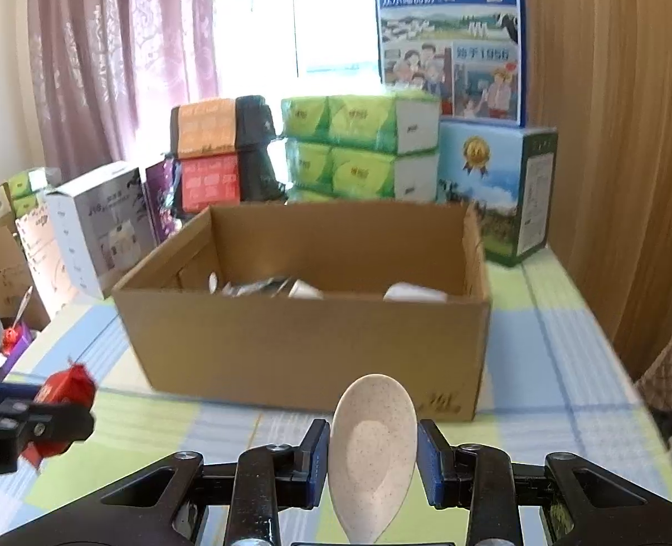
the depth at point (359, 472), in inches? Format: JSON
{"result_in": 5.0}

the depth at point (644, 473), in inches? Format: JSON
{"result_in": 10.0}

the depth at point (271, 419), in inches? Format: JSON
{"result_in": 14.6}

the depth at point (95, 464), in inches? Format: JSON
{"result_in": 12.8}

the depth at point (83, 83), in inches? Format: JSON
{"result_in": 57.8}

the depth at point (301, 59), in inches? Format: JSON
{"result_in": 62.0}

